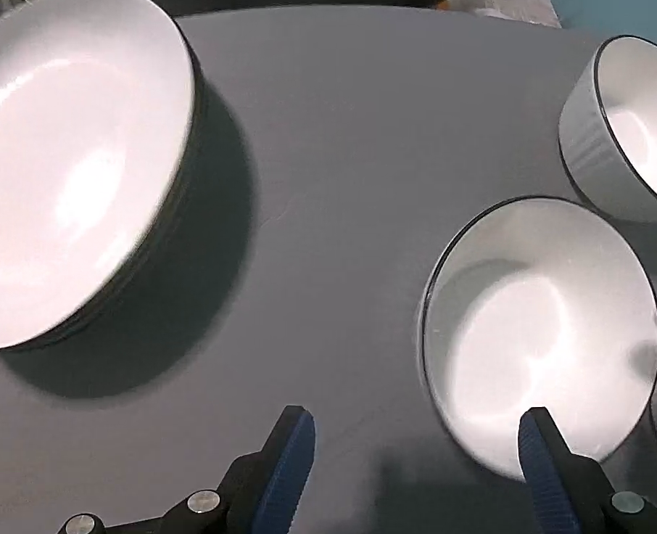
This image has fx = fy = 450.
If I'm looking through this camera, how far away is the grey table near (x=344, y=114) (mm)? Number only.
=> 221
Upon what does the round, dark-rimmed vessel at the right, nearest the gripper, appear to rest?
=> The grey surface
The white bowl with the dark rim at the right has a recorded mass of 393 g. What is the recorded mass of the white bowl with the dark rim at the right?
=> 393 g
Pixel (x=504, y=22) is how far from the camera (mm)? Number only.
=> 246
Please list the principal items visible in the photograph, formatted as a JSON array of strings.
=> ["stack of white plates or shallow dishes", "white bowl with a dark rim", "white cup-like container with a dark rim", "grey table surface", "two black and blue gripper fingers"]
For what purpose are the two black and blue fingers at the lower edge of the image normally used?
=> Gripping objects
